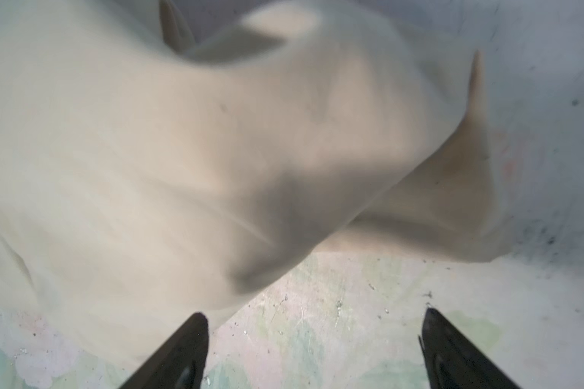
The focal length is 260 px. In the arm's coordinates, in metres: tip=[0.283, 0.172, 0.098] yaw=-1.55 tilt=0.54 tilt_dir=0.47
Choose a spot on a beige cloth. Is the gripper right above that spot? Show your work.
Beige cloth: at (136, 136)
Going straight down, the gripper lands at: (337, 259)
Error right in the image ≈ -0.052 m
Error up in the image ≈ 0.063 m
Image right, in the arm's axes = (cos(yaw), sin(yaw)) = (cos(-1.55), sin(-1.55)) = (0.021, -1.000)
Image up, in the arm's axes = (-sin(yaw), cos(yaw)) = (1.000, 0.021)
Move = error right × image right + error up × image up = -0.052 × (0.021, -1.000) + 0.063 × (1.000, 0.021) = (0.062, 0.053) m
Target = tip + move = (0.283, 0.172) + (0.062, 0.053) = (0.345, 0.225) m
Distance to move = √(0.062² + 0.053²) = 0.082 m
Lined up (within 0.02 m)? 0.082 ≥ 0.02, so no
